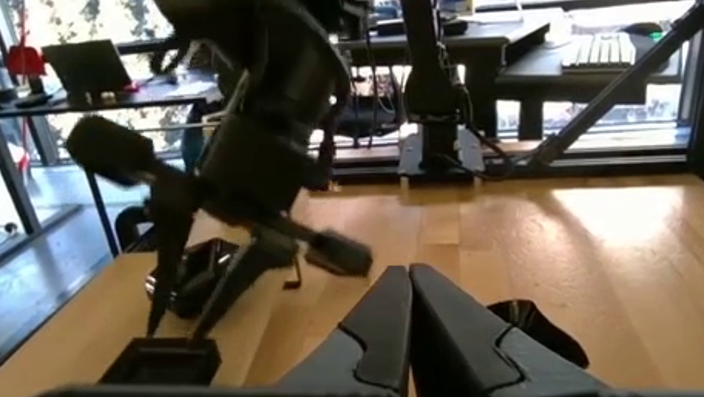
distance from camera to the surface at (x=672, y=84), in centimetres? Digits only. 84.3
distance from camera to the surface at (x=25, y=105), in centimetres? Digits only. 197.1
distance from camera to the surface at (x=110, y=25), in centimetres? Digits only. 311.5
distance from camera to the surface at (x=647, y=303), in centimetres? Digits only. 44.4
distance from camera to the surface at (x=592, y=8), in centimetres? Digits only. 276.3
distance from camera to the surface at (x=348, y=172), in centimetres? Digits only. 79.2
